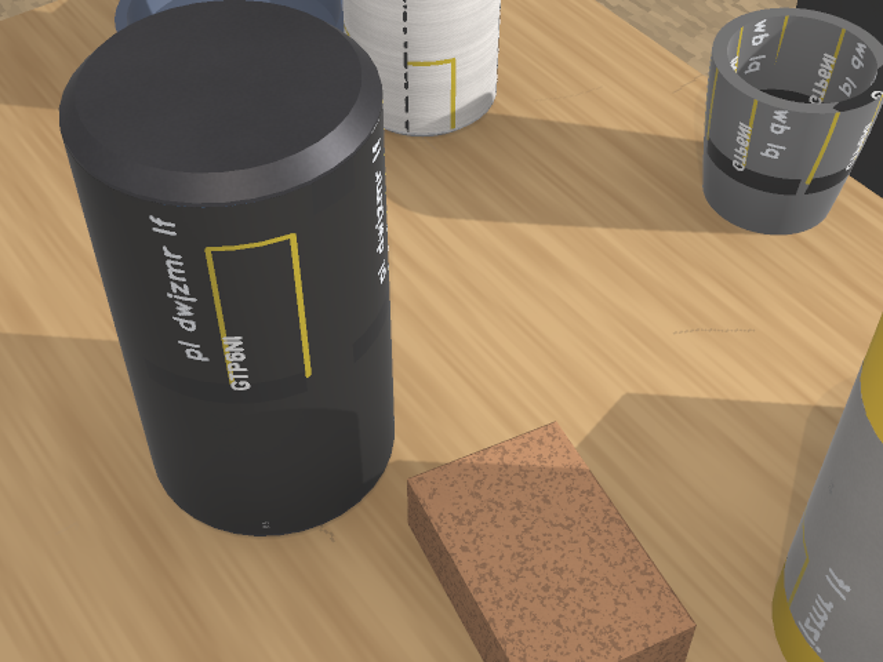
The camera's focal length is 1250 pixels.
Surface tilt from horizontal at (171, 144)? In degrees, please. 0
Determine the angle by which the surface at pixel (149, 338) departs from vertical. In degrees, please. 0
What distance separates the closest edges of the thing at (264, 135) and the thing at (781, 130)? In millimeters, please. 127
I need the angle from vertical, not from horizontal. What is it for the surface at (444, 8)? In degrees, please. 0
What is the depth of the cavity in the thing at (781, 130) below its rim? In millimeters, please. 51
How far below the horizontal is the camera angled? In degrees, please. 48
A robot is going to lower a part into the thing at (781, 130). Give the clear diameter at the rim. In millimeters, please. 45
